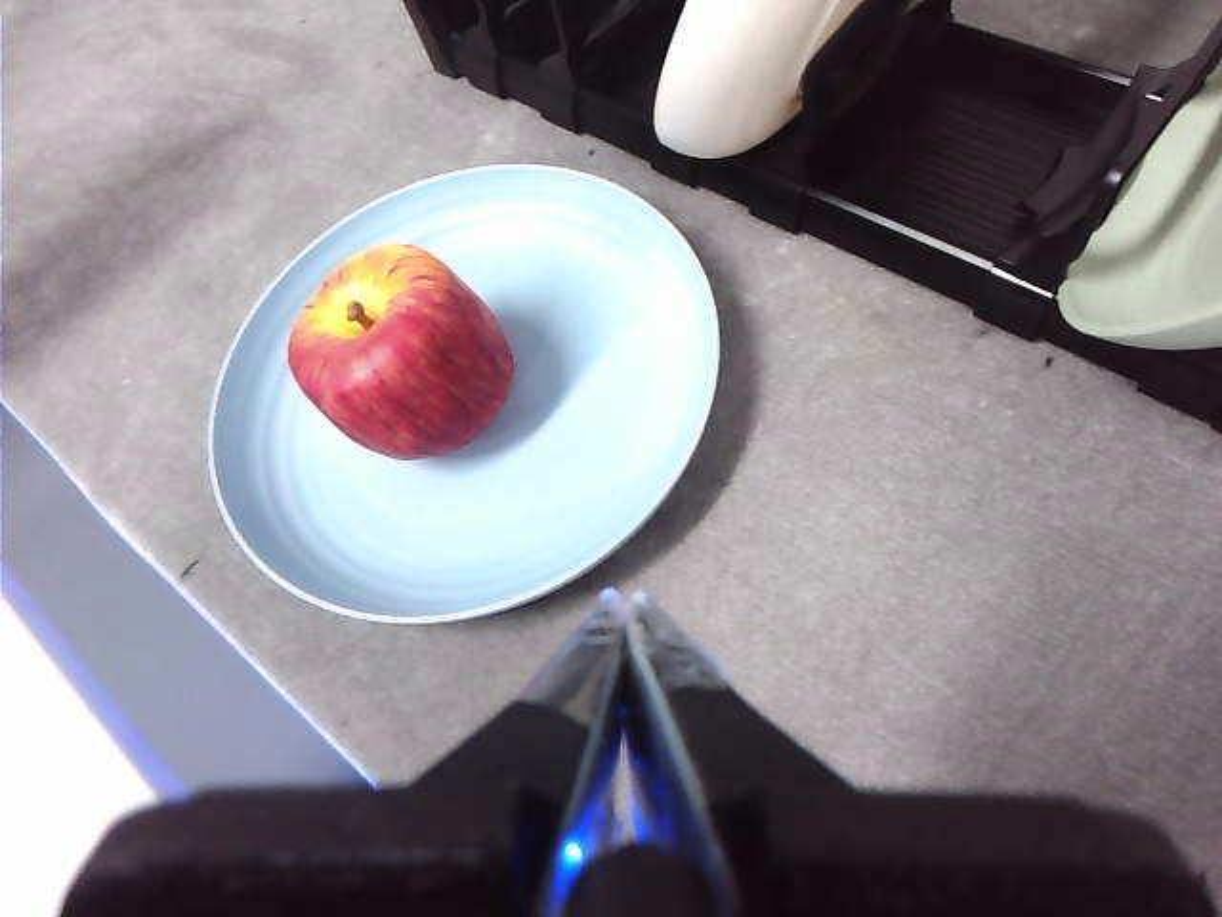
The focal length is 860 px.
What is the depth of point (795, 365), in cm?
32.4
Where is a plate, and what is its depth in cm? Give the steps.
Position in the image: (575, 423)
Opposite edges: (236, 536), (695, 254)
Size in the image = √((695 - 236)² + (536 - 254)²) = 539 px
Actual size ≈ 19.7 cm
Distance from the camera = focal length × actual size / size in the image = 860 × 19.7 / 539 = 31.4 cm
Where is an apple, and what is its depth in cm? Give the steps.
Position in the image: (403, 352)
Opposite edges: (326, 279), (479, 433)
Size in the image = √((479 - 326)² + (433 - 279)²) = 217 px
Actual size ≈ 7.5 cm
Distance from the camera = focal length × actual size / size in the image = 860 × 7.5 / 217 = 29.7 cm
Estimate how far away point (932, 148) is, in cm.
35.1
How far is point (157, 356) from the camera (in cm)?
39.0
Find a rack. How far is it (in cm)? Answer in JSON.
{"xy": [917, 172], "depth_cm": 34.7}
